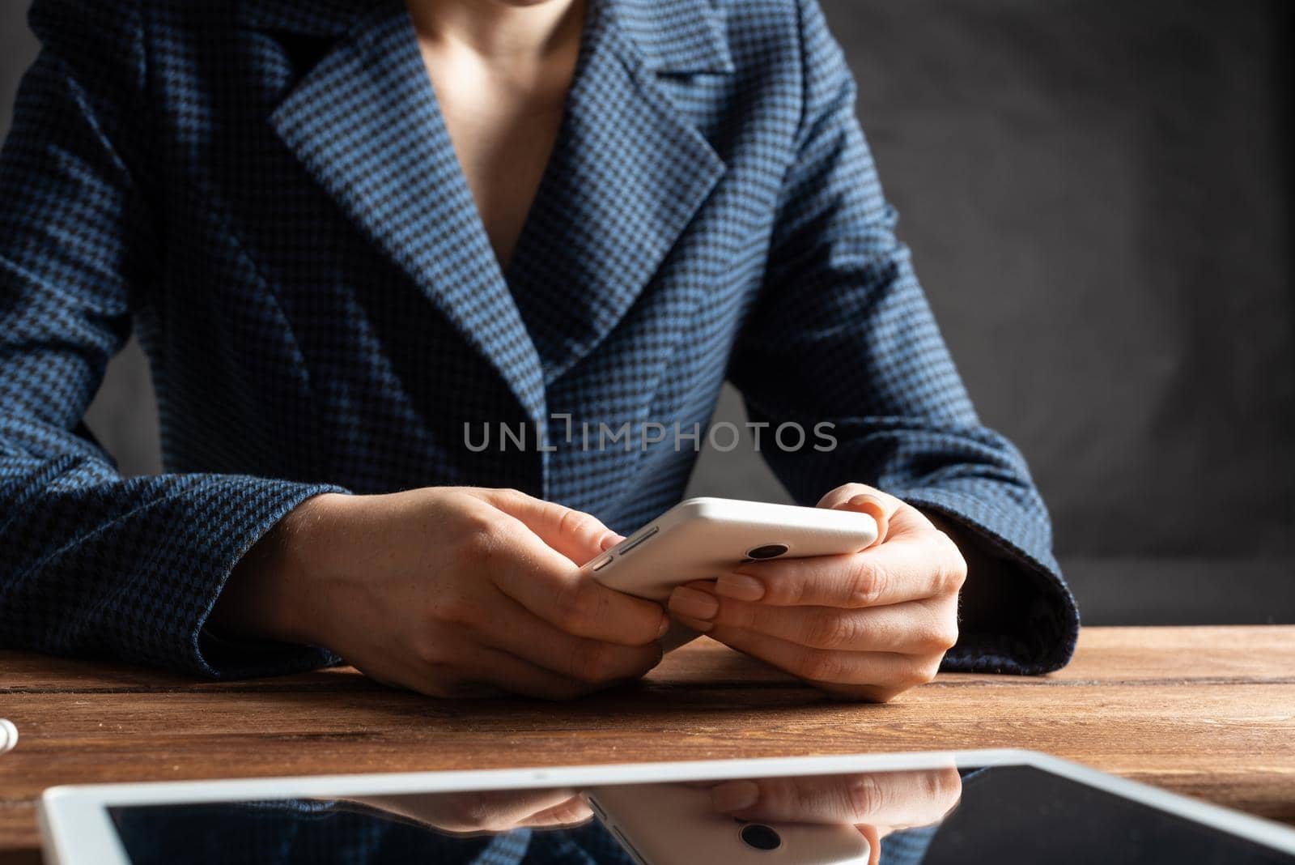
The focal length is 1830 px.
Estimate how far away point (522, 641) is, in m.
0.684
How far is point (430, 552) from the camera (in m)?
0.696
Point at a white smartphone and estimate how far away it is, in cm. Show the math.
Pixel: (724, 542)
Edges: (582, 570), (872, 518)
Span in the image = √((872 - 582)² + (570 - 518)²) = 295 px
Real span ≈ 10.5 cm
Distance = focal length × real span / span in the image = 1830 × 10.5 / 295 = 65.1 cm
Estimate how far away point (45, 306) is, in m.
0.887
